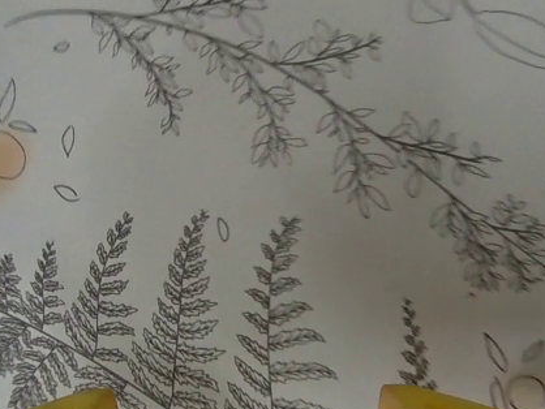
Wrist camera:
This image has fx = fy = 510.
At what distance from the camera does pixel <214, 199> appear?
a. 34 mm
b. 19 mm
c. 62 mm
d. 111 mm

d.

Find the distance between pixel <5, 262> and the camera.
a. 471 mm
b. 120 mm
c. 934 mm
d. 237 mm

b.

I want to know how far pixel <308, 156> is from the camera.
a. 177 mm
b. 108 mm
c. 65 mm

b.

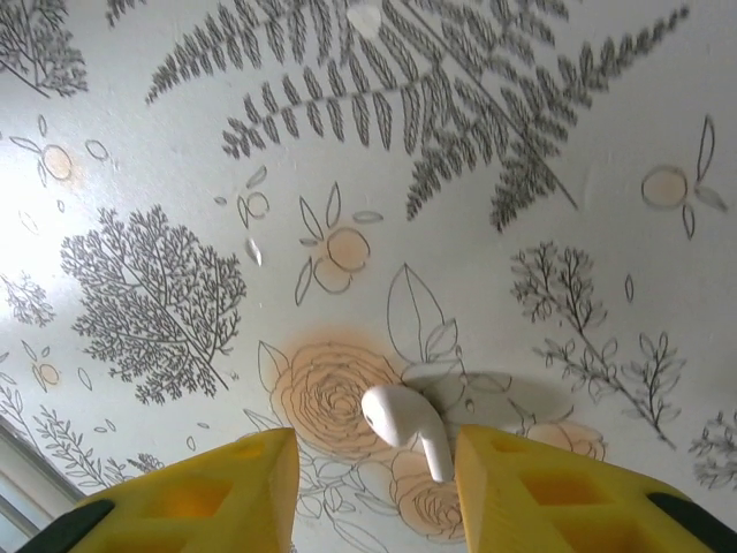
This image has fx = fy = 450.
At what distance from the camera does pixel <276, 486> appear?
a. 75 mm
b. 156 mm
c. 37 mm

a.

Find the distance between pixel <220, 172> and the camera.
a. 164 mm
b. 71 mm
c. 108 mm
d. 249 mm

c.

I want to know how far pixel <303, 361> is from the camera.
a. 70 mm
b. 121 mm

b.

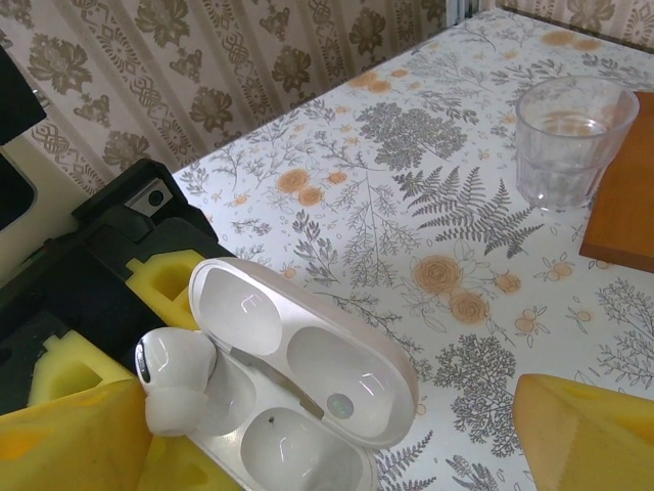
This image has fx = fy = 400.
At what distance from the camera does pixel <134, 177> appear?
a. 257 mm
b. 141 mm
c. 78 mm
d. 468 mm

b.

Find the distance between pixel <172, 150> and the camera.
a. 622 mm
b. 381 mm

a.

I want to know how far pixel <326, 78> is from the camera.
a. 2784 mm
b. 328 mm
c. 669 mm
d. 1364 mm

c.

